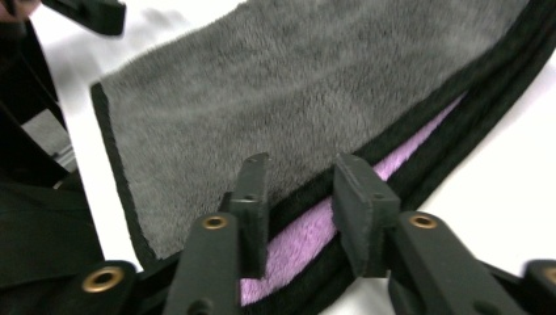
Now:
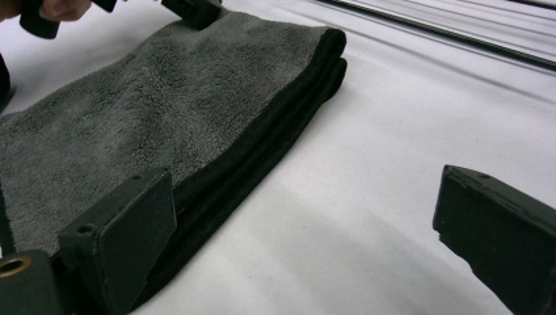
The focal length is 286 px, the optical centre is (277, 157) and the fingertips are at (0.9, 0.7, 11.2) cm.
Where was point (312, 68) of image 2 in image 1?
[512, 41]
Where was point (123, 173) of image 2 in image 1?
[249, 153]
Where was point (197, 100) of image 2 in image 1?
[338, 68]
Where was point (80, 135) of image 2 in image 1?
[191, 102]
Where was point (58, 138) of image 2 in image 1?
[168, 102]
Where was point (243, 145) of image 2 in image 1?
[399, 132]
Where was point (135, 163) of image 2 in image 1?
[261, 143]
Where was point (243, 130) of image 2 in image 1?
[401, 113]
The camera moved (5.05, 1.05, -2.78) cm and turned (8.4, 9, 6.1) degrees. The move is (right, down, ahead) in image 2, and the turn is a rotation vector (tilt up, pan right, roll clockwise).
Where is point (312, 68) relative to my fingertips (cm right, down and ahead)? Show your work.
Same point in image 1: (512, 41)
Lens distortion: small
With the camera's turn undone = (512, 41) rotated by (-8.4, -9, -6.1) degrees = (427, 78)
Parallax in x = 427 - 312 = 115 px
Pixels from centre = 427 - 277 = 150 px
Depth = (focal length * move right - pixels from centre * move ahead) / parallax = (286 * 5.05 - 150 * (-2.78)) / 115 = (1444.3 - (-417)) / 115 = 1861.3 / 115 = 16.2 cm
Right of the camera = (x - centre x) * depth / focal length = (312 - 277) * 16.2 / 286 = 2.0 cm
Down from the camera = (y - centre y) * depth / focal length = (68 - 157) * 16.2 / 286 = -5.0 cm
From the fingertips = (right, down, depth) - fingertips = (2.0, -5.0, 16.2) - (0.9, 0.7, 11.2) = (1.1, -5.7, 5.0) cm
Would the fingertips close on that exact spot? no
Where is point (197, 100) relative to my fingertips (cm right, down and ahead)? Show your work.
Same point in image 1: (338, 68)
Lens distortion: small
With the camera's turn undone = (338, 68) rotated by (-8.4, -9, -6.1) degrees = (284, 110)
Parallax in x = 284 - 197 = 87 px
Pixels from centre = 284 - 277 = 7 px
Depth = (focal length * move right - pixels from centre * move ahead) / parallax = (286 * 5.05 - 7 * (-2.78)) / 87 = (1444.3 - (-19.46)) / 87 = 1463.76 / 87 = 16.8 cm
Right of the camera = (x - centre x) * depth / focal length = (197 - 277) * 16.8 / 286 = -4.7 cm
Down from the camera = (y - centre y) * depth / focal length = (100 - 157) * 16.8 / 286 = -3.3 cm
From the fingertips = (right, down, depth) - fingertips = (-4.7, -3.3, 16.8) - (0.9, 0.7, 11.2) = (-5.6, -4.0, 5.6) cm
Would the fingertips close on that exact spot? no
